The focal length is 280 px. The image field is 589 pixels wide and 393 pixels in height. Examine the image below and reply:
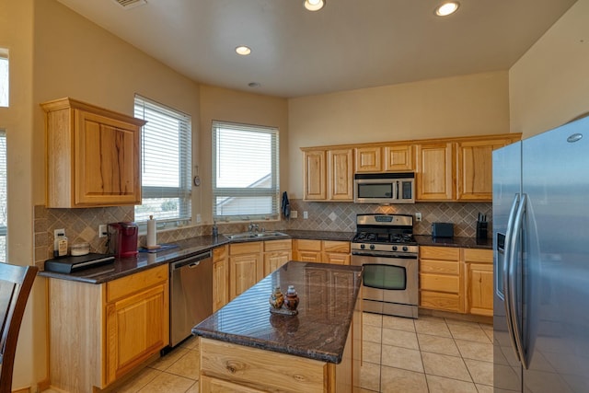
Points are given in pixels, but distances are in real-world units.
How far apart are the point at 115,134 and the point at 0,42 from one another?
3.05 feet

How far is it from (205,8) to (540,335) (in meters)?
3.05

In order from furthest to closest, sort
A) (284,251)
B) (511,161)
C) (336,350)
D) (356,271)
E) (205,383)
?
(284,251) > (356,271) > (511,161) > (205,383) > (336,350)

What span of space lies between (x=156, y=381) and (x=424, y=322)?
2.85m

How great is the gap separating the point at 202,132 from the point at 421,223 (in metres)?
3.35

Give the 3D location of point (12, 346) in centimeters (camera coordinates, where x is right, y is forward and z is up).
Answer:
(-119, 117, -63)

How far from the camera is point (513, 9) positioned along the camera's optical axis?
2.33m

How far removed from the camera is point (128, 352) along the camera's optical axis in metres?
2.11

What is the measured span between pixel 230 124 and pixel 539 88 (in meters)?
3.71

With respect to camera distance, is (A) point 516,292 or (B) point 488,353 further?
(B) point 488,353

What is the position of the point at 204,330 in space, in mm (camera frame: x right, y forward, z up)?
(-368, 1133, -551)

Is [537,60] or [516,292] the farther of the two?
[537,60]

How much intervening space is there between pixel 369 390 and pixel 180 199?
2.93 meters

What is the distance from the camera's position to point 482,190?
130 inches

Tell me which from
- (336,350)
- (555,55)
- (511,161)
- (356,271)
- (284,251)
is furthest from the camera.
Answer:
(284,251)

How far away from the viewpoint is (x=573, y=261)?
103cm

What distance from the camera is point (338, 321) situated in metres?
1.22

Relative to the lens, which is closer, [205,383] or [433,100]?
[205,383]

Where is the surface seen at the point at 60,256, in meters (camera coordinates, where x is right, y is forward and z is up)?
(-1.85, 2.18, -0.47)

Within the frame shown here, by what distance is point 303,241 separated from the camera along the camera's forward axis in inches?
151

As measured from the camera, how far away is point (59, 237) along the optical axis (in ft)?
7.20

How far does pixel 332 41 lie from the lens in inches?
111

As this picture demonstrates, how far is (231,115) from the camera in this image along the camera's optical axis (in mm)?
4102
